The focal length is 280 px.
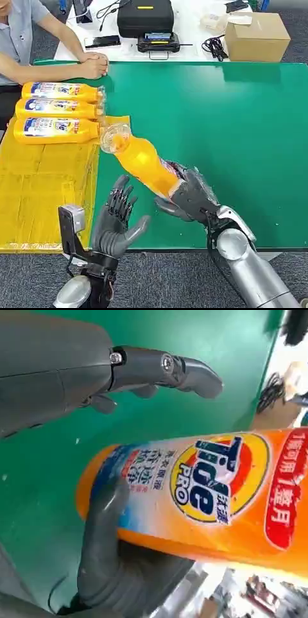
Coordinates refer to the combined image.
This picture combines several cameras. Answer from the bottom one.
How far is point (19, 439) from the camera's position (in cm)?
28.8

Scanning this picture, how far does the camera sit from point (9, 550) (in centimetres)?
34.3

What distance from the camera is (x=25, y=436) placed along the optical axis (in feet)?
0.957

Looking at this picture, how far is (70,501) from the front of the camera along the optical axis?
0.392 meters

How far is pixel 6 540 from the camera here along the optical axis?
333mm

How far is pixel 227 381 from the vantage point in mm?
622
